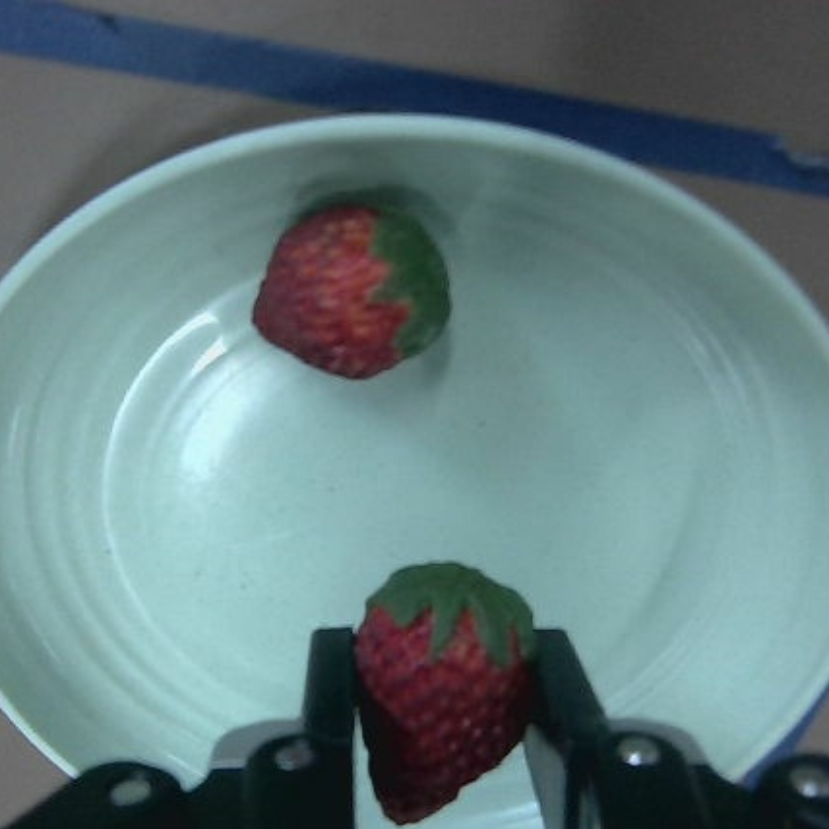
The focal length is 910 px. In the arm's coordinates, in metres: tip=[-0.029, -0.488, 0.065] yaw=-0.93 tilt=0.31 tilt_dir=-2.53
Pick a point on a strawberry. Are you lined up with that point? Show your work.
Strawberry: pixel (446, 636)
Going straight down, the gripper lands at: (443, 679)
Offset right in the picture ≈ -0.001 m
Offset up in the picture ≈ 0.027 m
Picture right, in the arm's axes = (cos(yaw), sin(yaw)) = (cos(-0.93), sin(-0.93)) = (0.598, -0.802)
Picture up, in the arm's axes = (-sin(yaw), cos(yaw)) = (0.802, 0.598)
Move = offset right · picture right + offset up · picture up = -0.001 · (0.598, -0.802) + 0.027 · (0.802, 0.598) = (0.021, 0.017) m
Goal = tip + move = (-0.029, -0.488) + (0.021, 0.017) = (-0.008, -0.471) m
Distance to move = √(0.021² + 0.017²) = 0.027 m
Lined up (within 0.02 m)? 0.027 ≥ 0.02, so no
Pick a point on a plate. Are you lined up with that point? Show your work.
Plate: pixel (630, 434)
Going straight down, the gripper lands at: (443, 679)
Offset right in the picture ≈ 0.042 m
Offset up in the picture ≈ 0.020 m
Picture right, in the arm's axes = (cos(yaw), sin(yaw)) = (cos(-0.93), sin(-0.93)) = (0.598, -0.802)
Picture up, in the arm's axes = (-sin(yaw), cos(yaw)) = (0.802, 0.598)
Move = offset right · picture right + offset up · picture up = 0.042 · (0.598, -0.802) + 0.020 · (0.802, 0.598) = (0.041, -0.022) m
Goal = tip + move = (-0.029, -0.488) + (0.041, -0.022) = (0.012, -0.510) m
Distance to move = √(0.041² + (-0.022)²) = 0.047 m
Lined up (within 0.02 m)? 0.047 ≥ 0.02, so no
